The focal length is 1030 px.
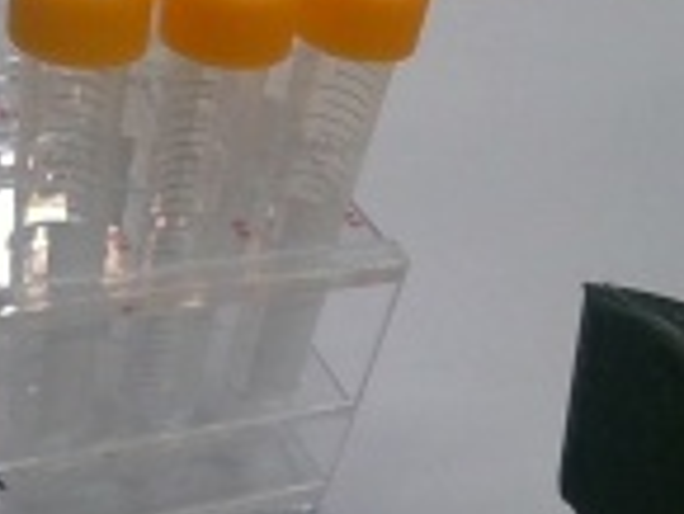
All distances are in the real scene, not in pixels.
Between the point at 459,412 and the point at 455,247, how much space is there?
77 mm

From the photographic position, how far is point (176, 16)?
15.5cm

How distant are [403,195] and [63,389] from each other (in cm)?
19.2

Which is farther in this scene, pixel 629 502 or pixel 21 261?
pixel 21 261

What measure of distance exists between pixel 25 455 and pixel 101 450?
0.048 feet

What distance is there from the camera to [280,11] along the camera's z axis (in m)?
0.156

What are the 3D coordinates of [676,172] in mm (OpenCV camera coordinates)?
(123, -31, 415)

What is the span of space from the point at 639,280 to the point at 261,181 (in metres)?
0.196

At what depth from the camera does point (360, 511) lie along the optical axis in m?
0.238

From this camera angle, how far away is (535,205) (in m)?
0.370

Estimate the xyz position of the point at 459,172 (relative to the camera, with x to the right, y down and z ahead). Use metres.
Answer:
(0.040, -0.029, 0.378)

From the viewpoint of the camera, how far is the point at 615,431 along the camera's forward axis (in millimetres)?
101

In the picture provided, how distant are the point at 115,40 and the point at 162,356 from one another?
65 mm

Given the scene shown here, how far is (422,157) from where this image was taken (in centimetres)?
38.1

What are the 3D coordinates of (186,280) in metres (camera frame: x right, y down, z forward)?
(-0.027, 0.004, 0.174)

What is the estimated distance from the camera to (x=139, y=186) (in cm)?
17.7

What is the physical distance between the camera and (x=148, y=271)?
17.3cm

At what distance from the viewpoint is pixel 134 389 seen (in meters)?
0.190
